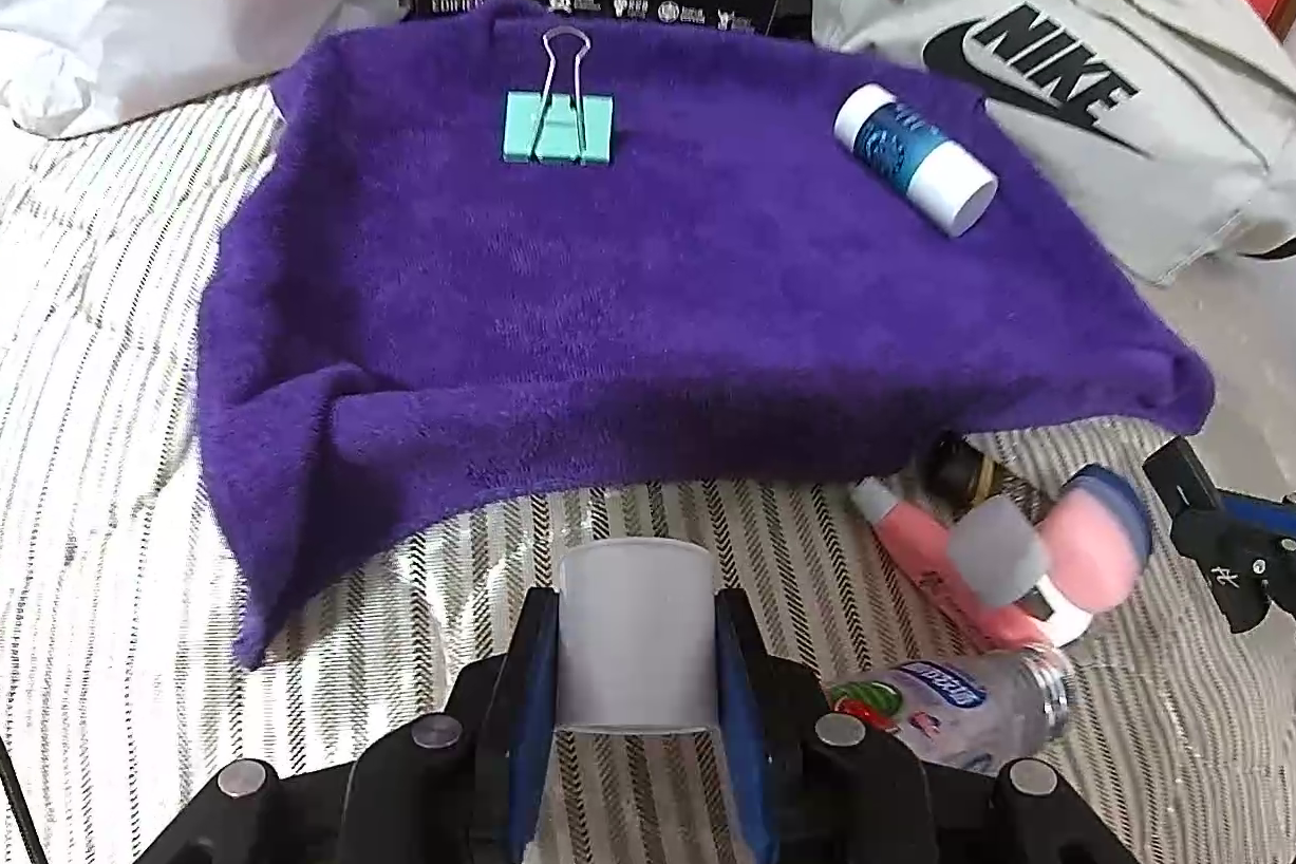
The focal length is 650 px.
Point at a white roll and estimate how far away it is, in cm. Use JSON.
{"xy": [635, 617], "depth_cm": 10.2}
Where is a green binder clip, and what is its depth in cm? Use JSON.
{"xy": [547, 126], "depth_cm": 22.9}
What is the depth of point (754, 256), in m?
0.23
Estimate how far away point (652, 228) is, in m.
0.22
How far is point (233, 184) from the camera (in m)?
0.21
